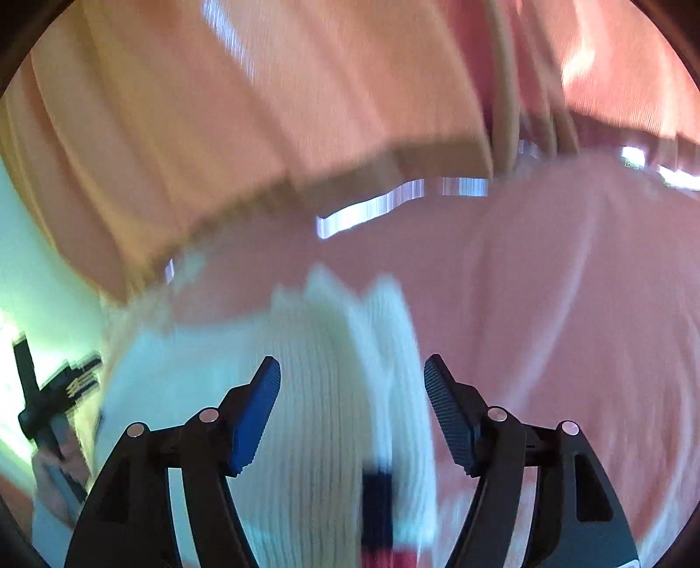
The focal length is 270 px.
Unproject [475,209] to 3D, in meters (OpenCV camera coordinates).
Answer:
(0.138, -0.085, 0.257)

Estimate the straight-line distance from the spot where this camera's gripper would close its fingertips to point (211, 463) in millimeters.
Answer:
84

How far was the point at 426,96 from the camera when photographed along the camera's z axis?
0.229m

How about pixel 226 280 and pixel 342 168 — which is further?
pixel 226 280

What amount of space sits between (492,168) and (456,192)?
0.056 m

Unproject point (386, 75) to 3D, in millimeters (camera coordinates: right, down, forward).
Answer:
(43, -231, 223)

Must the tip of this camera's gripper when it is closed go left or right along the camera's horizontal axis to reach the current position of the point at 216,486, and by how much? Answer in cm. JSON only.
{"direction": "left", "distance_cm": 3.3}

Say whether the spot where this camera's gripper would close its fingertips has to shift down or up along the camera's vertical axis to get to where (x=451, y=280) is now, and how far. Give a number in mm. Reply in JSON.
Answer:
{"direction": "up", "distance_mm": 43}

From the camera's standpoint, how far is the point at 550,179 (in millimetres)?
234

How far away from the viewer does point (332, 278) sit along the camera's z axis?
0.908 feet

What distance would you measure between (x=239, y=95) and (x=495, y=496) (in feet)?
1.407

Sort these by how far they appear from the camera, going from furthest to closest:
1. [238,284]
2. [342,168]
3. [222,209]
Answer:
[222,209] → [238,284] → [342,168]

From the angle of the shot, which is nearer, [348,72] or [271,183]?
[348,72]

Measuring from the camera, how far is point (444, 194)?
0.299 m

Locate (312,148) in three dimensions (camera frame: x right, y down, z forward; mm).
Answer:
(-39, -161, 280)

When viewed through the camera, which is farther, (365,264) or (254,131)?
(254,131)

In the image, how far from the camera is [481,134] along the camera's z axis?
9.25 inches

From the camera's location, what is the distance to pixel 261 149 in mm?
341

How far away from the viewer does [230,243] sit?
46.0 cm

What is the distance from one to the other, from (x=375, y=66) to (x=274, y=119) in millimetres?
128

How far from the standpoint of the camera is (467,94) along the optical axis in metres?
0.208

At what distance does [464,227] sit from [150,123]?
461mm

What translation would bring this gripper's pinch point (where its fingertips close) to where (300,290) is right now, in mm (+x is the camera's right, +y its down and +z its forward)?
(-50, -35, 154)

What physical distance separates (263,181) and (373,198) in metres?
0.180

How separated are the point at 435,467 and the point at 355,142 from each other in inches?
12.26

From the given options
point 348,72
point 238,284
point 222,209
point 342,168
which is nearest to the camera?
point 348,72

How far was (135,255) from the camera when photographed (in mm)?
445
